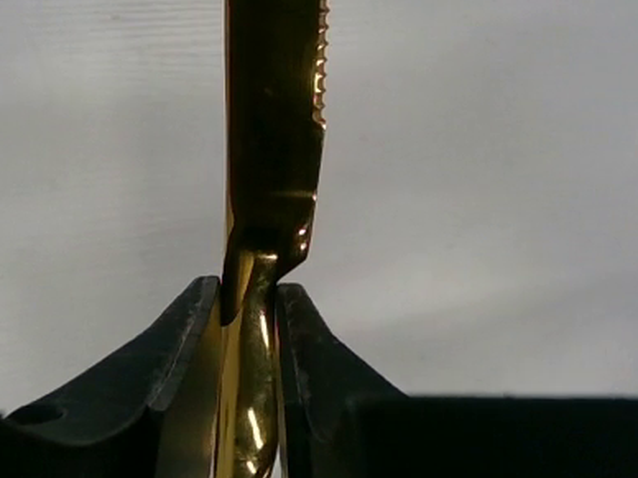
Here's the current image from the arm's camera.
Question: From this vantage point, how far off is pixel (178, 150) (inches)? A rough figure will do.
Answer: Pixel (178, 150) sits about 10 in away.

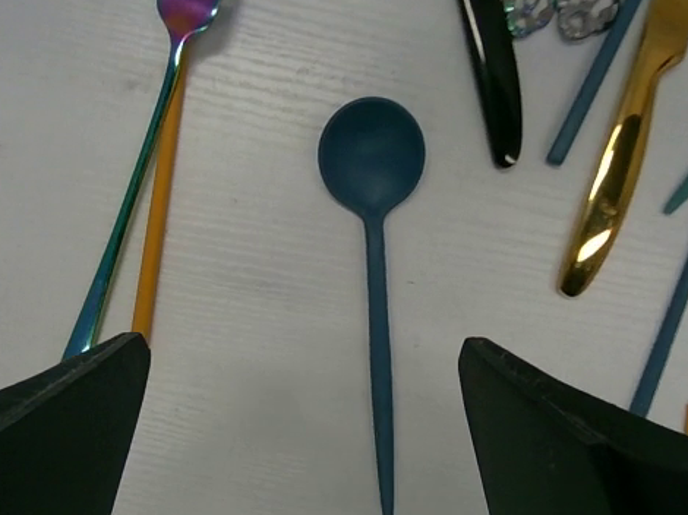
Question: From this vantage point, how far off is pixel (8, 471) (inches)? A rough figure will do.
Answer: Pixel (8, 471) sits about 3 in away.

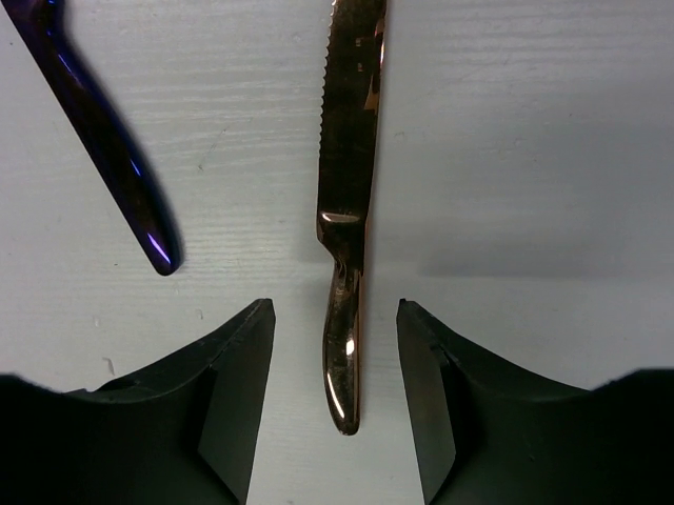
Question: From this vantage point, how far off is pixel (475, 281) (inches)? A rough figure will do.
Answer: Pixel (475, 281) sits about 6 in away.

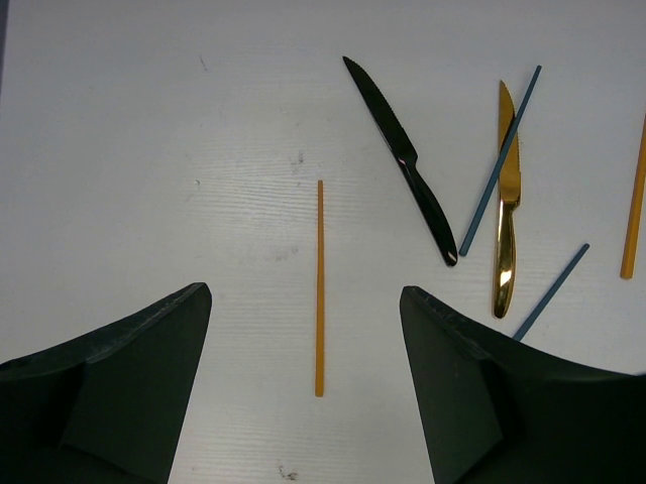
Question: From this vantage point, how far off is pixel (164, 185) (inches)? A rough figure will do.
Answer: Pixel (164, 185) sits about 14 in away.

